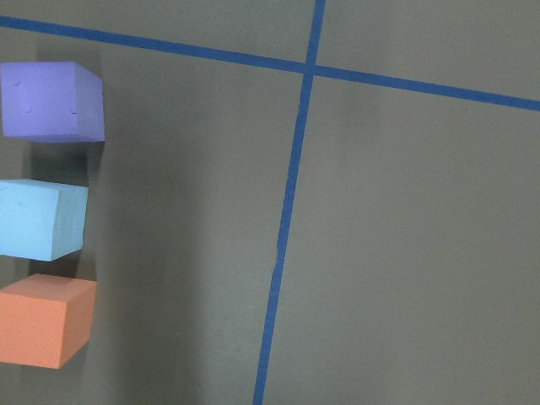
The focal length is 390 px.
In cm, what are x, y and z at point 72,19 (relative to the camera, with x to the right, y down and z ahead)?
(-19.0, -17.5, 37.4)

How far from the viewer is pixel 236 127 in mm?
386

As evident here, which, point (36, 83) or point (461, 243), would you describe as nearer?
point (36, 83)

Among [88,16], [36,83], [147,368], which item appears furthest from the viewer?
[147,368]

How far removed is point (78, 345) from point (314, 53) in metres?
0.360

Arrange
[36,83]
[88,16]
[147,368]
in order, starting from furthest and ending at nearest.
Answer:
1. [147,368]
2. [88,16]
3. [36,83]

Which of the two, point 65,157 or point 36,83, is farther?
point 65,157

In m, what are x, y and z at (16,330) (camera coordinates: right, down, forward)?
(-0.213, 0.109, 0.326)

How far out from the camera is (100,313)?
1.291ft

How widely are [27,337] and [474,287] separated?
1.400 feet

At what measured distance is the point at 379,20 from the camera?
385 mm

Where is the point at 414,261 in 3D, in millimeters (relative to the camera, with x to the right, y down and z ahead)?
(149, 63, 403)

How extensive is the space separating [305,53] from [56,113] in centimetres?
23.2

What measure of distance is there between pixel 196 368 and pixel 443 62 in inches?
15.75

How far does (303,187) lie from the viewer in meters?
0.393

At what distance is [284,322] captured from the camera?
40.2cm

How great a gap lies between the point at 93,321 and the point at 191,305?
0.328ft

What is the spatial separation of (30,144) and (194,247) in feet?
0.619

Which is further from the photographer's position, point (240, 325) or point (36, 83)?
point (240, 325)

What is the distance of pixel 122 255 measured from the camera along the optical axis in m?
0.391

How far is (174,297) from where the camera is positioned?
0.395m

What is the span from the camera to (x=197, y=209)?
0.390 m

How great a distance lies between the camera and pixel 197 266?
39.4 cm
